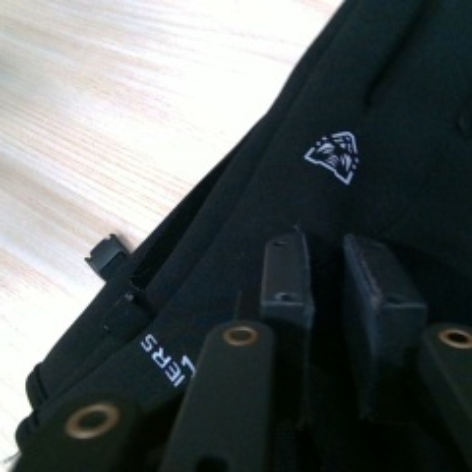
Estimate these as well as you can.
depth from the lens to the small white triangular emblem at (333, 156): 109 millimetres.
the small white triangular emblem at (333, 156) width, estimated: 11 millimetres.
